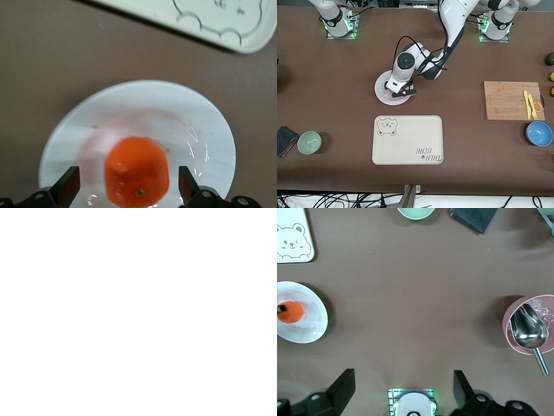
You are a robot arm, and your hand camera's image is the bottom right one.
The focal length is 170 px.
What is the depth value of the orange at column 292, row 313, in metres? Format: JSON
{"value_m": 0.544}
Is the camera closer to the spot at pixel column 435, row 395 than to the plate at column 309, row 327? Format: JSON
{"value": false}
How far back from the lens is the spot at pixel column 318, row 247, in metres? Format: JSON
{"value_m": 0.526}
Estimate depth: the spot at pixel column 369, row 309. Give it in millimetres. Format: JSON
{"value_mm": 593}
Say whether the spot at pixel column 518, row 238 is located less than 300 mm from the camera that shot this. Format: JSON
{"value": false}
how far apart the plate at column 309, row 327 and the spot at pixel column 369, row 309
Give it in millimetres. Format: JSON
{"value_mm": 239}
